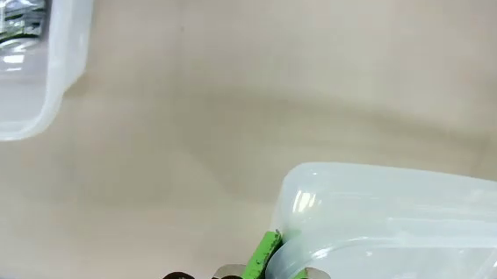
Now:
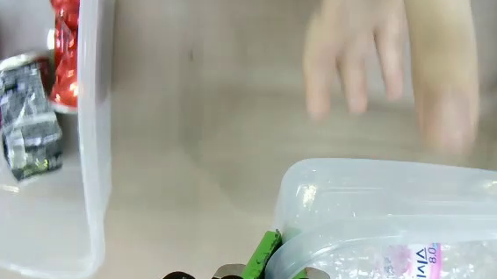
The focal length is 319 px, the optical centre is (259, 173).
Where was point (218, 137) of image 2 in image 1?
[202, 6]
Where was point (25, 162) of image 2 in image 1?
[1, 30]
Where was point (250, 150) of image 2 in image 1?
[237, 21]
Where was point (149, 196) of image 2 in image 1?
[125, 77]
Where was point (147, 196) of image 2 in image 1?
[123, 77]
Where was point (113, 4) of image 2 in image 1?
out of view
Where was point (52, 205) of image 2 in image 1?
[23, 98]
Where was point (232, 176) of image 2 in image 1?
[216, 51]
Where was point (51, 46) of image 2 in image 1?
out of view
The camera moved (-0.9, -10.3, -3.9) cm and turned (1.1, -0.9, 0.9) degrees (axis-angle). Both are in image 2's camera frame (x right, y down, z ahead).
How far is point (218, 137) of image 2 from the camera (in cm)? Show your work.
Same point in image 1: (202, 6)
Lens distortion: too large to triangulate
Depth: about 28.3 cm
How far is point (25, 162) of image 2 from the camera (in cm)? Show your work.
Same point in image 1: (1, 30)
Lens distortion: too large to triangulate
Depth: about 22.6 cm
